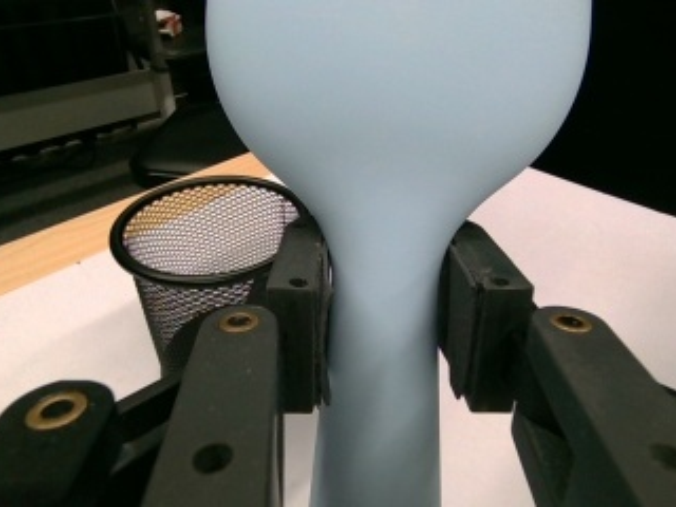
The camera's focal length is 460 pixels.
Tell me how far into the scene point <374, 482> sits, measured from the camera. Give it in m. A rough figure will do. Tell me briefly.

Depth: 0.09 metres.

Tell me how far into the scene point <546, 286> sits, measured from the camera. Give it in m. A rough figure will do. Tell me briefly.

Depth: 0.33 metres.

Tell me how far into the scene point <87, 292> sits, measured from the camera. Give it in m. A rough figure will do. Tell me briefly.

Depth: 0.32 metres.

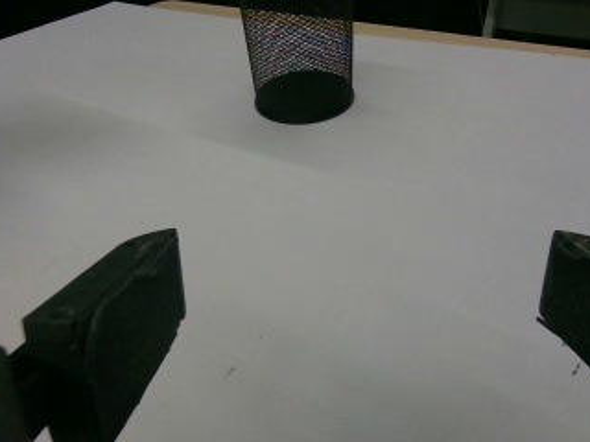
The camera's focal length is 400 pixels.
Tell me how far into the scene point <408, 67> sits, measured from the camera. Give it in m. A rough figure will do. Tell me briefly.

Depth: 0.36 metres.

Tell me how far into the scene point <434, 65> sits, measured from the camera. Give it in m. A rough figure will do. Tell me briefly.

Depth: 0.36 metres.

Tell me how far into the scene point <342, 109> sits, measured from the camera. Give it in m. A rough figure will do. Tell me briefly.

Depth: 0.31 metres.

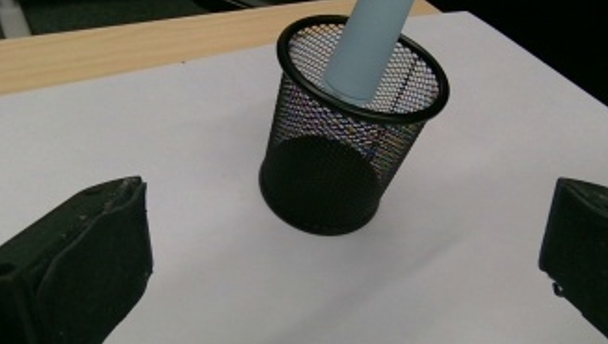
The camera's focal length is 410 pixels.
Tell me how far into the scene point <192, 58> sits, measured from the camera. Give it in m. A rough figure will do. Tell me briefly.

Depth: 0.38 metres.

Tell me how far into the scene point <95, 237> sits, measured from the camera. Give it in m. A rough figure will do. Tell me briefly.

Depth: 0.07 metres.

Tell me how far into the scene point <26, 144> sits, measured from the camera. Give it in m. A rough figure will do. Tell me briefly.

Depth: 0.25 metres.

